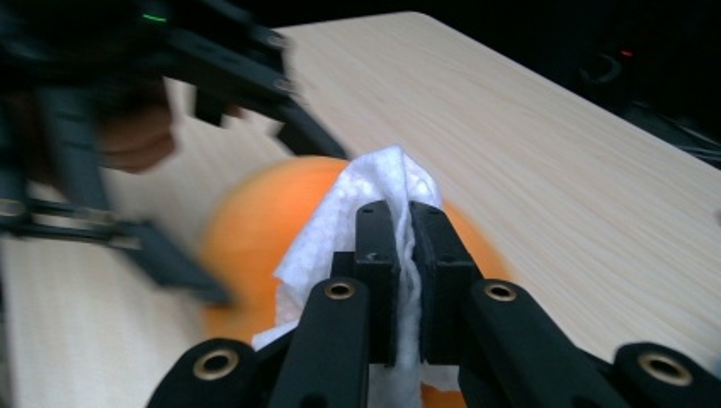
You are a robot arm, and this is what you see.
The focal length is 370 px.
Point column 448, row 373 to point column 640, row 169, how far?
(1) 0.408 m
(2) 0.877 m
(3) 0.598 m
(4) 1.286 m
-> 1
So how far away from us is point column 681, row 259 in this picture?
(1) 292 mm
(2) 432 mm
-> 1
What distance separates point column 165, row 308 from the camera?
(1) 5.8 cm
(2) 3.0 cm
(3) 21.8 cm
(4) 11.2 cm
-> 3
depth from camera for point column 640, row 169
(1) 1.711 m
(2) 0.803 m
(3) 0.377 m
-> 3
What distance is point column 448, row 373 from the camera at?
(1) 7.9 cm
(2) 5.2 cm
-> 1
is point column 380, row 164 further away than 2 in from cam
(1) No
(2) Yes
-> 2
